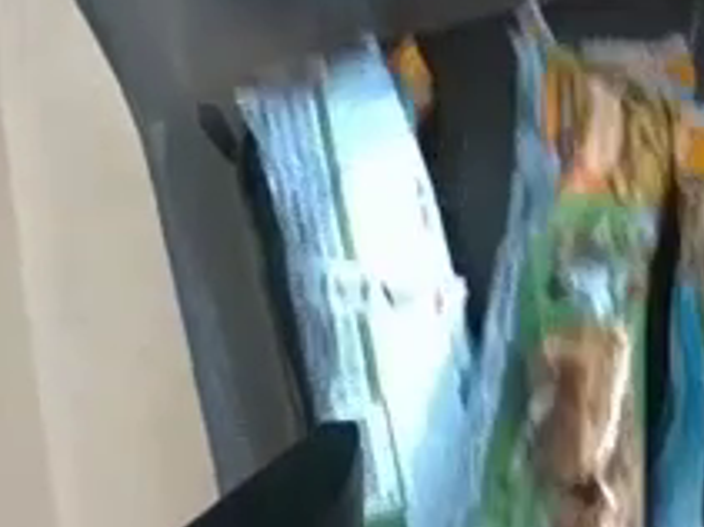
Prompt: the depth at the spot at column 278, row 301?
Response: Approximately 217 mm.

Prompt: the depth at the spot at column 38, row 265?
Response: Approximately 239 mm.

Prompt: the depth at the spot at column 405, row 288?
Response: Approximately 200 mm.

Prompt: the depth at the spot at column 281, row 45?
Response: Approximately 240 mm.

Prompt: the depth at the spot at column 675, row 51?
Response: Approximately 225 mm.

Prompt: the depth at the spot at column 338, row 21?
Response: Approximately 240 mm.

